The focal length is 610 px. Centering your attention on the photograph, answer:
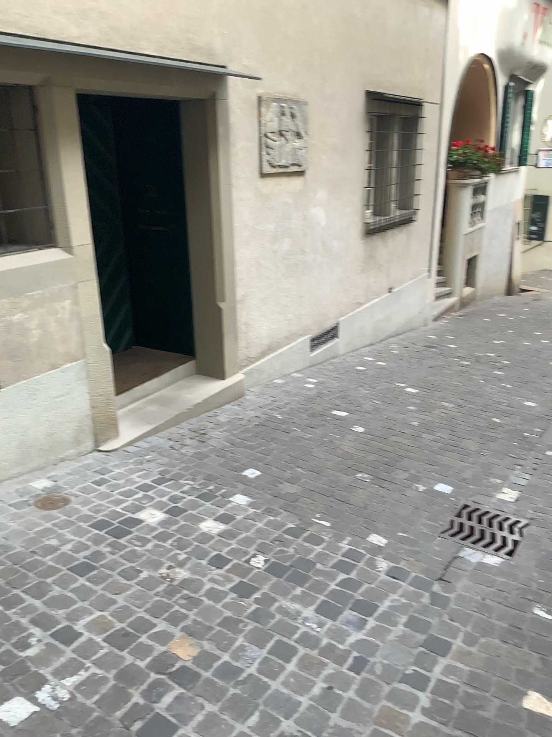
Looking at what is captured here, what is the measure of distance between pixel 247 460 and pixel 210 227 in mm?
1865

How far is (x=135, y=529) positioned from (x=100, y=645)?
808 mm

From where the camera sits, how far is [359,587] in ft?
8.66

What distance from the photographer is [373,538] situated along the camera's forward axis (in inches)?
120

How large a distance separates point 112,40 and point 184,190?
4.57ft

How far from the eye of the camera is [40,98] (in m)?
3.35

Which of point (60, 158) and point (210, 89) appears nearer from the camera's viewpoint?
point (60, 158)

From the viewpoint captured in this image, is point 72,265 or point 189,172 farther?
point 189,172

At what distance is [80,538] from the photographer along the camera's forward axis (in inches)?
111

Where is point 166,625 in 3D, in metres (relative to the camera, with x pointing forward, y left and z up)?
(2.29, 0.40, -0.99)

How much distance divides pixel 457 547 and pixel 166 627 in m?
1.52

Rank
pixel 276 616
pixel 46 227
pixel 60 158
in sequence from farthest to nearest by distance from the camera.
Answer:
pixel 46 227, pixel 60 158, pixel 276 616

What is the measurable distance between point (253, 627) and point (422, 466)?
2013mm

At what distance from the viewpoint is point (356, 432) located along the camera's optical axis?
4.51 meters

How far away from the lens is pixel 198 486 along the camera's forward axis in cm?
347

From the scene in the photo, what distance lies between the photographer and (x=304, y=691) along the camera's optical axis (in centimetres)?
204

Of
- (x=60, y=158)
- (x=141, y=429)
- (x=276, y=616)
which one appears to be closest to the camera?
(x=276, y=616)

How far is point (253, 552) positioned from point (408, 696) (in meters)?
0.99

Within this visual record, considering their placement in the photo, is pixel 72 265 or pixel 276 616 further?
pixel 72 265

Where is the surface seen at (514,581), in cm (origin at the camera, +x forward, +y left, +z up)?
(277, -109, -100)

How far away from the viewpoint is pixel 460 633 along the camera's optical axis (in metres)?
2.38

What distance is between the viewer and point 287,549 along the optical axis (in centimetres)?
288

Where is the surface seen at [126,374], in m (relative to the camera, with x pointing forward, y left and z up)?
(4.85, 1.18, -0.11)
